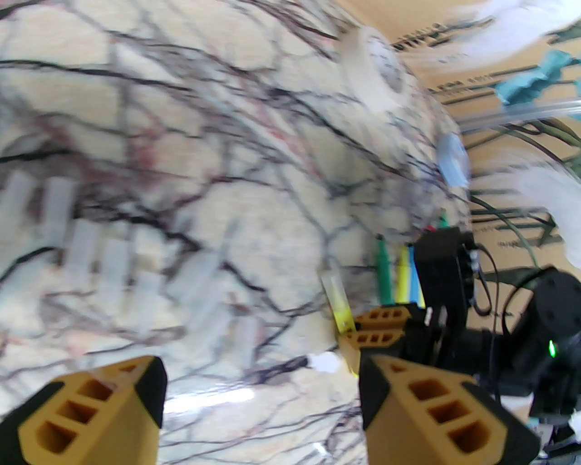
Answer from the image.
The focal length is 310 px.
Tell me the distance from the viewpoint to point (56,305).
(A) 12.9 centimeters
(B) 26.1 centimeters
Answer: (A)
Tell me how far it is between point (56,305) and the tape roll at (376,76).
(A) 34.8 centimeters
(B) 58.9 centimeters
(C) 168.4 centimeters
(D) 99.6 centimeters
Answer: (A)
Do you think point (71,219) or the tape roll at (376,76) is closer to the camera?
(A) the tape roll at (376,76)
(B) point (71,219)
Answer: (B)
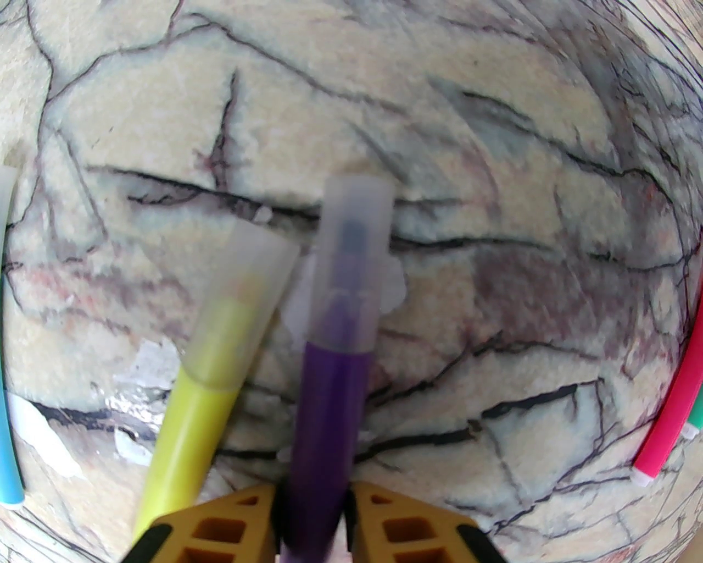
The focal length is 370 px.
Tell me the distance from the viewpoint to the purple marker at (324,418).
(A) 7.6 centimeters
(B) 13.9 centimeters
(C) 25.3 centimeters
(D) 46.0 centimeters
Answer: (A)
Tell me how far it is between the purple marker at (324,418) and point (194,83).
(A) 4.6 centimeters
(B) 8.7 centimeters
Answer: (B)
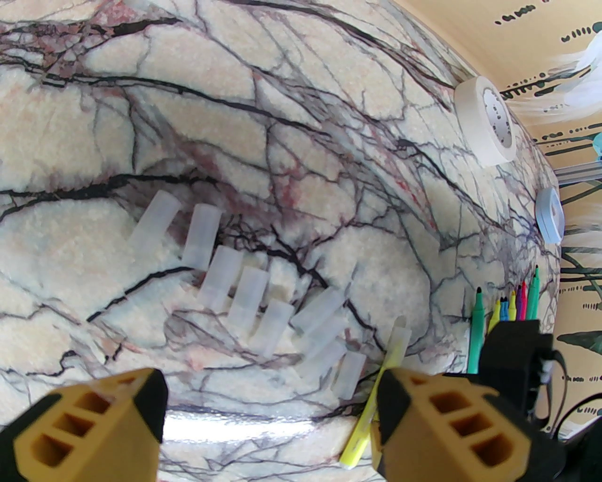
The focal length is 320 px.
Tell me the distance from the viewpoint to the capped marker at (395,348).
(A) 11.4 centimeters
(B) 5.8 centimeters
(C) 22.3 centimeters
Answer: (C)
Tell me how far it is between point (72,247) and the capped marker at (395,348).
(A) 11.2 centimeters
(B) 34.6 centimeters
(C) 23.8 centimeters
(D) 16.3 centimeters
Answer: (C)
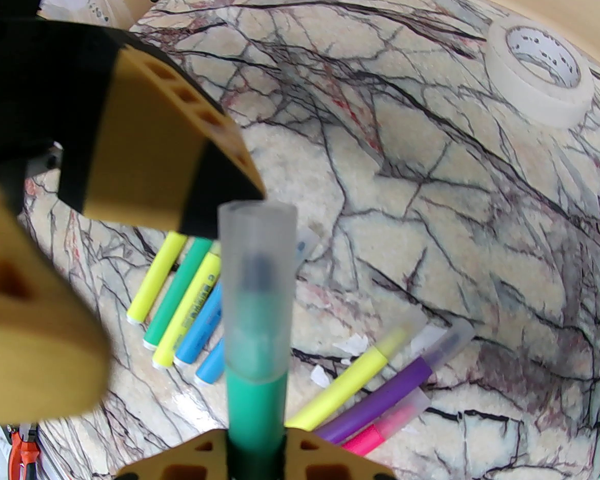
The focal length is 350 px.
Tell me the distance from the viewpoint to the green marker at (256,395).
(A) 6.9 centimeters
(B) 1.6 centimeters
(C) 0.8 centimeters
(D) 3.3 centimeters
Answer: (A)
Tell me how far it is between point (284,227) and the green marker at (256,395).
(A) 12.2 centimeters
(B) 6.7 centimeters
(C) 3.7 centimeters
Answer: (C)
